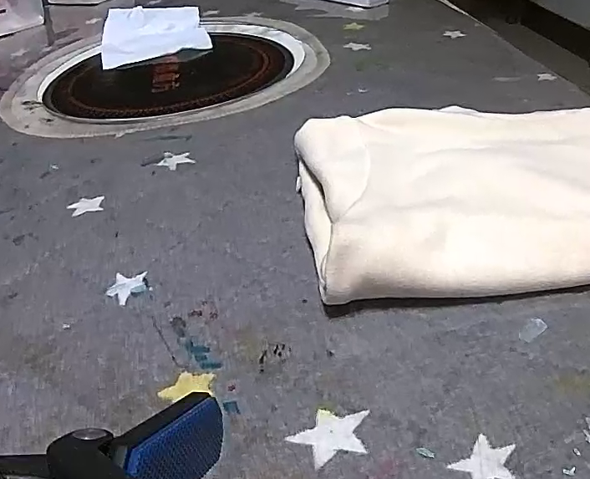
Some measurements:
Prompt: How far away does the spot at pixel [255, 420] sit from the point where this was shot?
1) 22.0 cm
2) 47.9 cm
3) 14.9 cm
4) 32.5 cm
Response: 1) 22.0 cm

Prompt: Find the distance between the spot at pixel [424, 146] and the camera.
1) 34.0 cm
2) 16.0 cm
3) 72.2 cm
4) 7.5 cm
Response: 1) 34.0 cm

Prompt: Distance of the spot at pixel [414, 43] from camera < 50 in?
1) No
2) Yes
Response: 2) Yes

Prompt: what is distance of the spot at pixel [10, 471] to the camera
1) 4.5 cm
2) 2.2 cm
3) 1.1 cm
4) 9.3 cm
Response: 4) 9.3 cm

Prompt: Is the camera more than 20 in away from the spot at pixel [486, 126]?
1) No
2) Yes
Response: 1) No

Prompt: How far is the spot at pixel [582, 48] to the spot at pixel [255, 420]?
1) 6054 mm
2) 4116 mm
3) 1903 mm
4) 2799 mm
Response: 4) 2799 mm

